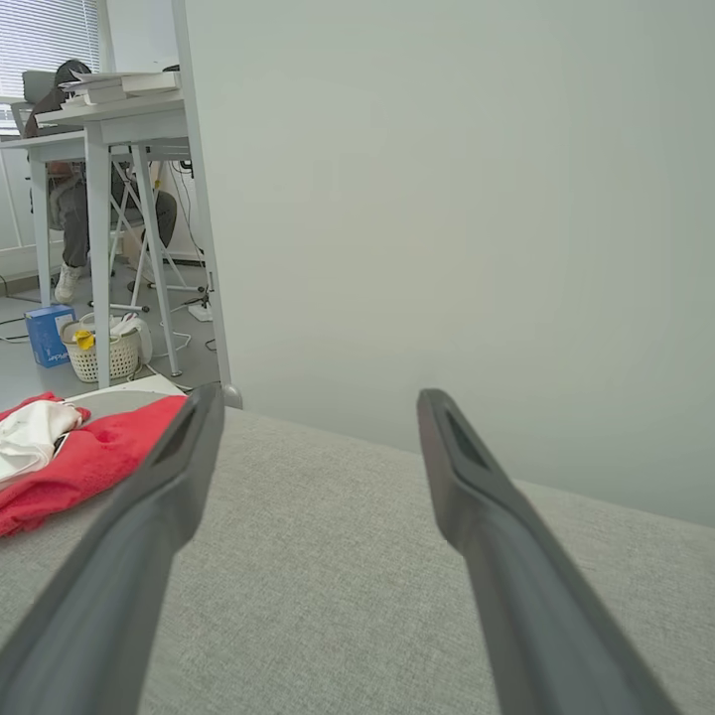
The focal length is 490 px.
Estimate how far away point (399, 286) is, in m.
0.588
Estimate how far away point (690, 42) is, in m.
0.370
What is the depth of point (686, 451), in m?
0.467
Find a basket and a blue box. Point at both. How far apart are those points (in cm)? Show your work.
Basket: at (125, 346), depth ≈ 141.6 cm
Blue box: at (50, 319), depth ≈ 153.7 cm
Difference in the image plane ≈ 29.7 cm
Depth difference = 153.7 - 141.6 = 12.1 cm
Straight-line distance = √(difference in the image plane² + depth difference²) = √(29.7² + 12.1²) = 32.1 cm
